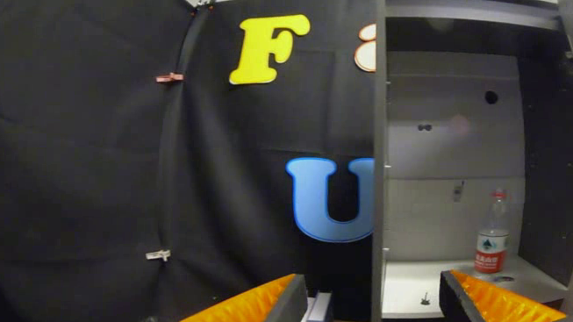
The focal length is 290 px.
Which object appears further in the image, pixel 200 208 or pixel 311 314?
pixel 200 208

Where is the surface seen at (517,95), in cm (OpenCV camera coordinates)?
(58.2, -19.2, 52.2)

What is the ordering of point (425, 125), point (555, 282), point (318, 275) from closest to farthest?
point (555, 282), point (425, 125), point (318, 275)

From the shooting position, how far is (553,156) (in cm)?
37.3

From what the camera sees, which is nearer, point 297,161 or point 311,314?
point 311,314

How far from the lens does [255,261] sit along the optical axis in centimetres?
94.0

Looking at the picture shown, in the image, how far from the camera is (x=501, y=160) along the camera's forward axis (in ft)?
1.767

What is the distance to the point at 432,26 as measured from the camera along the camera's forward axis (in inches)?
16.78

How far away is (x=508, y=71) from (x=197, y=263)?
126.7cm

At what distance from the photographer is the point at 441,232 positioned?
0.593m

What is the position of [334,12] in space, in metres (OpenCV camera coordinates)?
(0.146, -0.626, 0.905)

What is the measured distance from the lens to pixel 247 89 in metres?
0.966

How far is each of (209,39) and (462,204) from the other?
112.2 cm

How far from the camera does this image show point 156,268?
0.912m

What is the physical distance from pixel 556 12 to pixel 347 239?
885mm

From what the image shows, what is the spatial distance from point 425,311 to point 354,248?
0.453 metres

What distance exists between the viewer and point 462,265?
0.538 m

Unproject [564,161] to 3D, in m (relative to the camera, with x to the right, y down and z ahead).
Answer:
(0.502, 0.013, 0.328)

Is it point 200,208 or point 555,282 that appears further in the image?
point 200,208

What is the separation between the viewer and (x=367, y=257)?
2.656ft

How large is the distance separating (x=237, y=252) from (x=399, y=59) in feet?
2.901

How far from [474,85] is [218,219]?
95.1 centimetres

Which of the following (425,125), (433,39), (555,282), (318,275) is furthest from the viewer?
(318,275)
